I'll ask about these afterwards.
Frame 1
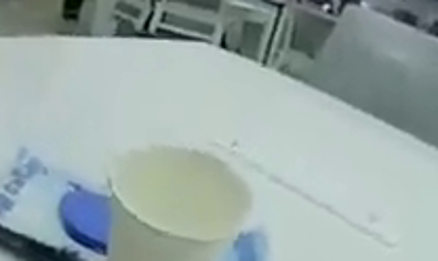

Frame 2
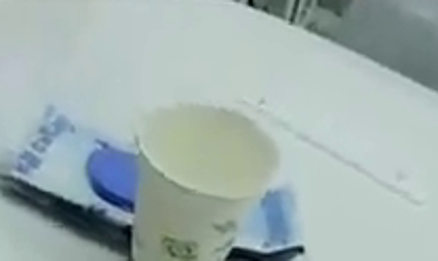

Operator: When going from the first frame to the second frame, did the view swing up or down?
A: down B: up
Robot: A
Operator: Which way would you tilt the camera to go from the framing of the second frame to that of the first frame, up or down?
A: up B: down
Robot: A
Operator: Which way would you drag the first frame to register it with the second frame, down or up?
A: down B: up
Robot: B
